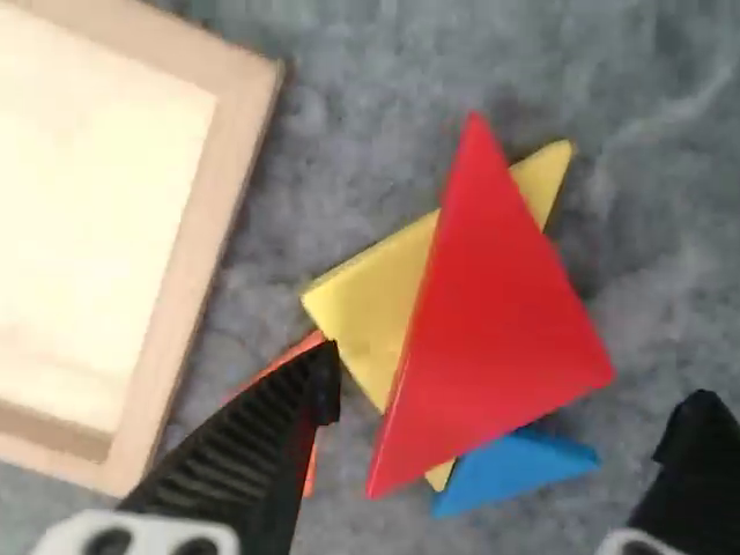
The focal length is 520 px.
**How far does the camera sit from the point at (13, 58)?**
The camera sees the point at (13, 58) at a depth of 10.9 cm.

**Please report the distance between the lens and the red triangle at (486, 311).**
The red triangle at (486, 311) has a depth from the camera of 11.5 cm.

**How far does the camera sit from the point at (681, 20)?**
The range from the camera to the point at (681, 20) is 10.7 cm.

